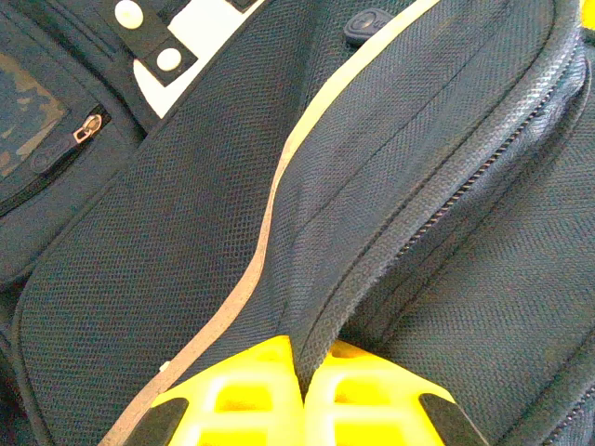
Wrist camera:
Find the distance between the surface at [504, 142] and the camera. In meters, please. 0.074m
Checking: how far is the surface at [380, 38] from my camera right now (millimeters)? 115mm
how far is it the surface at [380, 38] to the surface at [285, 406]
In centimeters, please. 10.8cm
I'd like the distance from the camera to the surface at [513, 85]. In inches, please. 3.0in
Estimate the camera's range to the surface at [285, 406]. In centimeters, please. 6.1cm
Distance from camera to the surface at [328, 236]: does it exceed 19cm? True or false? False
